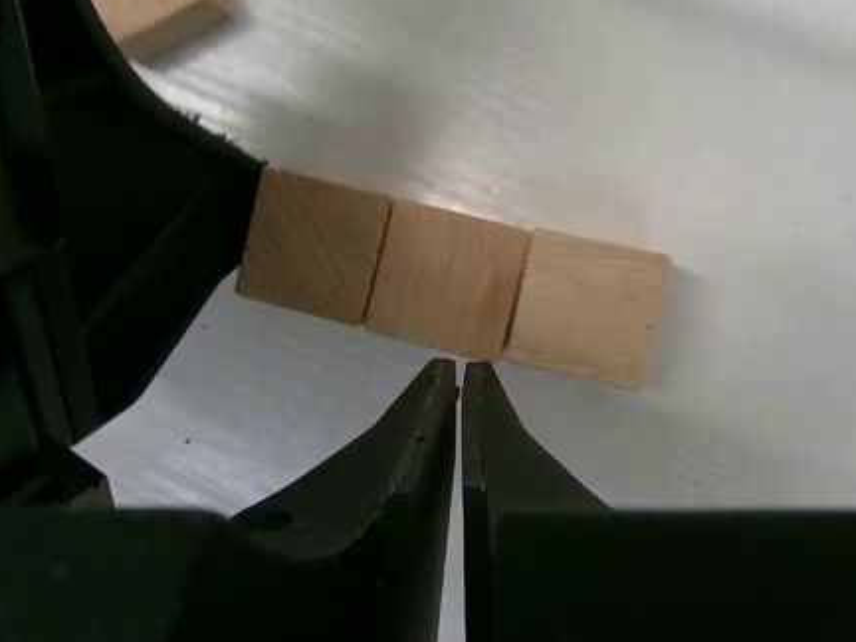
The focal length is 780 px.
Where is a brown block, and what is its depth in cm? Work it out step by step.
Position in the image: (452, 266)
Opposite edges: (379, 264), (514, 297)
Size in pixels = sqrt((514 - 379)^2 + (297 - 264)^2) = 139 px
Real size: about 3.0 cm
Distance = focal length * real size / size in pixels = 780 * 3.0 / 139 = 16.8 cm
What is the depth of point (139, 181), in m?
0.140
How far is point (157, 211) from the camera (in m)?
0.147
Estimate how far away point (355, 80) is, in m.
0.197
